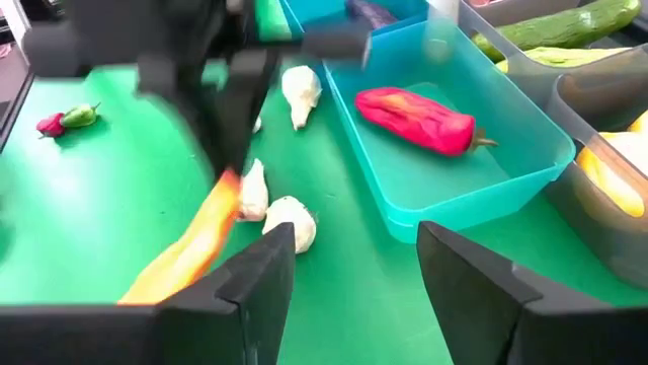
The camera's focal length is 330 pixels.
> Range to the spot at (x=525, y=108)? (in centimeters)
23.6 cm
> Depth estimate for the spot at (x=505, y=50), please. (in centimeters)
25.5 cm
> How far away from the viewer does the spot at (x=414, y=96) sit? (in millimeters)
299 mm
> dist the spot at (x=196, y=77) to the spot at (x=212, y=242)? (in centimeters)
10.0 cm
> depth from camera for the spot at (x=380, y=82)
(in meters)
0.342 m
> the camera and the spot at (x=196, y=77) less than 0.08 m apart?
Nope
